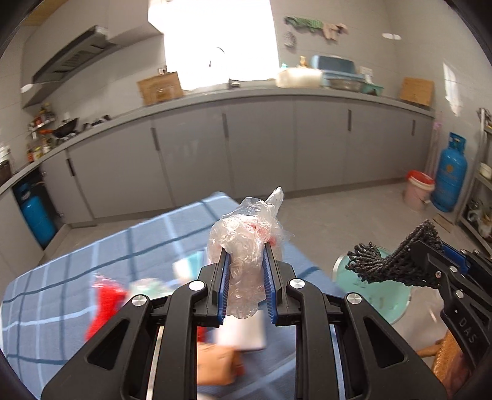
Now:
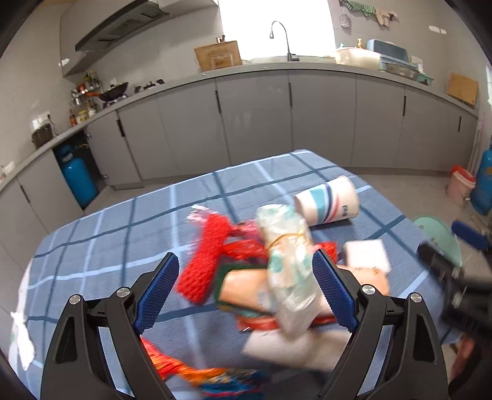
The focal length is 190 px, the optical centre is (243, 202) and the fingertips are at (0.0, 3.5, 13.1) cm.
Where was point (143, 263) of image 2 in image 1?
[74, 317]
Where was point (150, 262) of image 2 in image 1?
[78, 316]
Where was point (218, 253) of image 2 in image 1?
[109, 315]
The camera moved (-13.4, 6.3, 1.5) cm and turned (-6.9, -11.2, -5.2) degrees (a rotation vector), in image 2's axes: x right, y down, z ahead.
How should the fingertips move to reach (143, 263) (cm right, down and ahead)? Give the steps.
Match in image 1: (74, 317)
Lens distortion: too large to triangulate
Depth by eye ~ 26.3 cm
Right of the camera ~ -16.1 cm
Down from the camera ~ 9.9 cm
Offset = (right, down, depth) - fingertips = (-16.1, 9.9, 26.3) - (0.0, 3.5, 13.1) = (-16.1, 6.4, 13.2) cm
Between the fingers? no
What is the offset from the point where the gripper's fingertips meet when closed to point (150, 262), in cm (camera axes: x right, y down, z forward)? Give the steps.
Match in image 1: (78, 316)
Lens distortion: too large to triangulate
Depth by eye ~ 26.4 cm
Right of the camera ~ -14.7 cm
Down from the camera ~ 9.5 cm
Offset = (right, down, depth) - fingertips = (-14.7, 9.5, 26.4) - (0.0, 3.5, 13.1) = (-14.7, 6.0, 13.3) cm
Between the fingers? no
